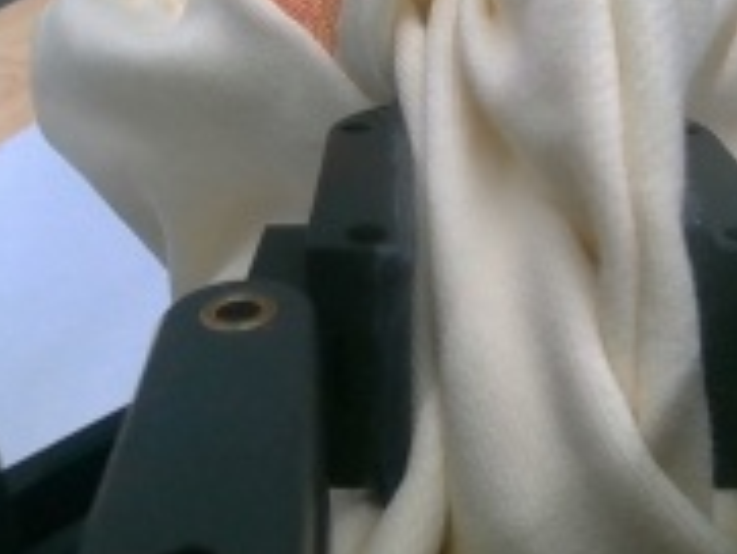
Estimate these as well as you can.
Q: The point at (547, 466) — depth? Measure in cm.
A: 8.4cm
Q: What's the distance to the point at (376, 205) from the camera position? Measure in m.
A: 0.089m
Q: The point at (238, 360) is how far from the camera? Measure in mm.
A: 74mm
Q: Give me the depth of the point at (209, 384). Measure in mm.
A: 72mm
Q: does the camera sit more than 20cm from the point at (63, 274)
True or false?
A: true
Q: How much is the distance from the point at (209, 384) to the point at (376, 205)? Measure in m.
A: 0.027m
